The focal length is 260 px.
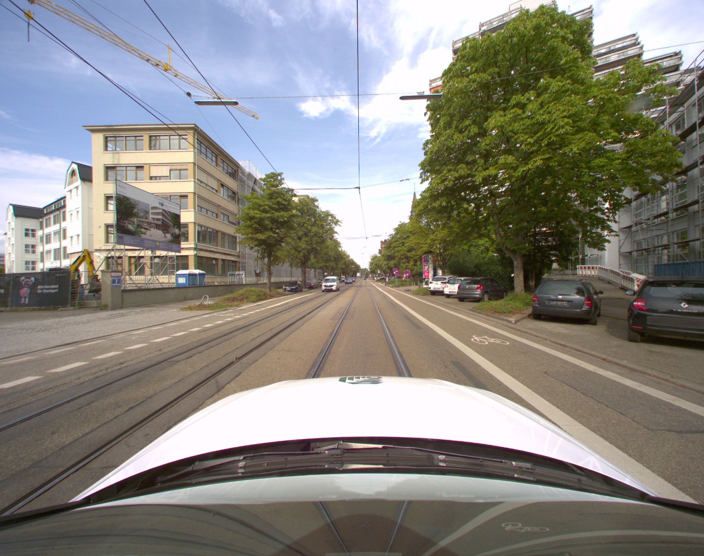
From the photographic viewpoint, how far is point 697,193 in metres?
15.0

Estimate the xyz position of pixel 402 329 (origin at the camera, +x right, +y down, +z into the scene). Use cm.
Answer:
(133, 152, 768)

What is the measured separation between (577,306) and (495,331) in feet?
9.70

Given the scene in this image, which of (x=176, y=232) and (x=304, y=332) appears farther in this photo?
(x=176, y=232)

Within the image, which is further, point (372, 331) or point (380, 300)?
point (380, 300)

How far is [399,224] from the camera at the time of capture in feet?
147

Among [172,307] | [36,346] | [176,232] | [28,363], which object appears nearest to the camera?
[28,363]

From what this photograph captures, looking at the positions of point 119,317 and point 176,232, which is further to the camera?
point 176,232

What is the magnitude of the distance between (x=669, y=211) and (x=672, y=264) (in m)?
3.66

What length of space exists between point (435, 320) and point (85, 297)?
67.3ft

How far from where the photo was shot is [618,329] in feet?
24.5

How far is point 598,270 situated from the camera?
72.9 ft

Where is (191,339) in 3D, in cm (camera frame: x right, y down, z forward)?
(-429, 161, 683)

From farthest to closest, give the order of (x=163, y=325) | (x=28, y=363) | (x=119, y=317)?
(x=119, y=317), (x=163, y=325), (x=28, y=363)

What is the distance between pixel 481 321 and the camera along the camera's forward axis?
29.9ft

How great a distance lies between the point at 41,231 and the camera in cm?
6515

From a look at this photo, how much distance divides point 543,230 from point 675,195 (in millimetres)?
7549

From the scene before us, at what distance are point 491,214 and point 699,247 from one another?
489 inches

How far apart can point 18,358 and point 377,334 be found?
7.85 metres

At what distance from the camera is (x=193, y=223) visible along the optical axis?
34.0m

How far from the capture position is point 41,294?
537 inches

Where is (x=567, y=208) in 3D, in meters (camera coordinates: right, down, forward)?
(11.63, -3.68, 14.55)

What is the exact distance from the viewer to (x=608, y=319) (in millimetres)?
9546
